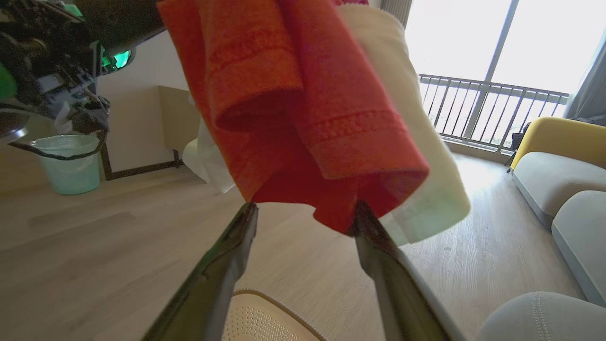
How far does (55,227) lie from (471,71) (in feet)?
12.475

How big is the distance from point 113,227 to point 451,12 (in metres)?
3.786

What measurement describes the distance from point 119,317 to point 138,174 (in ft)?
3.058

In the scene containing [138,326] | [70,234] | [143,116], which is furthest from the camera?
[143,116]

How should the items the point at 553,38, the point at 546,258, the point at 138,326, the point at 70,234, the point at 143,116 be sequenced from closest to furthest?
the point at 138,326 → the point at 70,234 → the point at 546,258 → the point at 143,116 → the point at 553,38

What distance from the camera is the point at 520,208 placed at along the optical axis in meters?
1.515

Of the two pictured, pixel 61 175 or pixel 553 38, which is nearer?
pixel 61 175

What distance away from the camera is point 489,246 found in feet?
3.521

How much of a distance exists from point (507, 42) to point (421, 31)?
95.5 cm

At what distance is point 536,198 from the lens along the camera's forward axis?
1.417 meters

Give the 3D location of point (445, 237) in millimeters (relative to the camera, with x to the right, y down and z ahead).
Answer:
(669, 318, 1095)

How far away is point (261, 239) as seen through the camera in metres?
0.925

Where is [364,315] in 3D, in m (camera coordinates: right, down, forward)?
(0.177, 0.421, 0.673)

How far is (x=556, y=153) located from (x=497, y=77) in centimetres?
126.8

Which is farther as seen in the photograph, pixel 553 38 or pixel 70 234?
pixel 553 38

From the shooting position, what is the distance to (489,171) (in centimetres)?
224.4

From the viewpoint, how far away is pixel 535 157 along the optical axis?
173.3 cm

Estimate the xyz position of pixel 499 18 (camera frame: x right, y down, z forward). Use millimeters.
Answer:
(2196, -1698, 2514)

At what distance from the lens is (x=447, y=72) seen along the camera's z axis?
2.907m

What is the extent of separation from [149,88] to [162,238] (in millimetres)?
887

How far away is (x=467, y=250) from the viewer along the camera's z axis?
3.380 ft

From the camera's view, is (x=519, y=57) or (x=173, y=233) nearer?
(x=173, y=233)

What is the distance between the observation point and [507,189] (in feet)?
6.011
